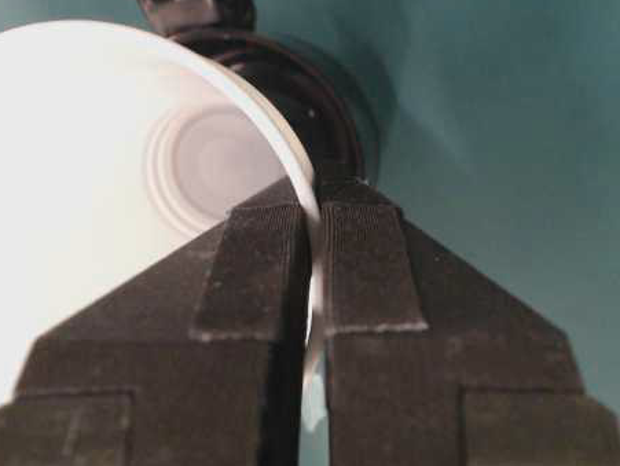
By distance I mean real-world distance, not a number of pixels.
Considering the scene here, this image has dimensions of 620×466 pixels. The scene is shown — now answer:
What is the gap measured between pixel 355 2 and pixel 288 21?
0.02 metres

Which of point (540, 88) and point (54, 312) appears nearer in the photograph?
point (54, 312)

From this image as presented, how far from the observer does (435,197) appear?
0.28 metres

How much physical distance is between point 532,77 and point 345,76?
5.8cm

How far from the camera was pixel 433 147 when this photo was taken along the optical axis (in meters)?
0.28

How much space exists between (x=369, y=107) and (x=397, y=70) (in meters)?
0.01

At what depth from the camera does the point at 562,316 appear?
0.29 m

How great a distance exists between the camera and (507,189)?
11.06 inches

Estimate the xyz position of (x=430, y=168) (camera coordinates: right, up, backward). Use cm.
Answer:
(3.9, 2.1, -28.3)

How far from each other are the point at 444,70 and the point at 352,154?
63 millimetres

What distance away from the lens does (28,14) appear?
0.29 m

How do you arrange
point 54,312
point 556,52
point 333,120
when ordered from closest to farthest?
point 54,312 → point 333,120 → point 556,52

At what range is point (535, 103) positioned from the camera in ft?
0.90

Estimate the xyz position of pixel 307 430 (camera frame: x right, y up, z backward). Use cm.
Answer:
(-0.1, -6.8, -30.7)

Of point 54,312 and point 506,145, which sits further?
point 506,145

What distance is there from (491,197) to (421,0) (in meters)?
0.07

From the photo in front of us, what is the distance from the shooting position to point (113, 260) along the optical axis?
0.611ft

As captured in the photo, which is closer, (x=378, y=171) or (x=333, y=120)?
(x=333, y=120)

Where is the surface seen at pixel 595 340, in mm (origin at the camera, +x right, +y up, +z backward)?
(93, -35, -287)

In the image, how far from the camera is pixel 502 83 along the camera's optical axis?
0.27 meters

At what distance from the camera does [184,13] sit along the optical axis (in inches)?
8.95

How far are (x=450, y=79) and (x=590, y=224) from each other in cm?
6.4

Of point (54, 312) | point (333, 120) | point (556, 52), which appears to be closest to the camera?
point (54, 312)
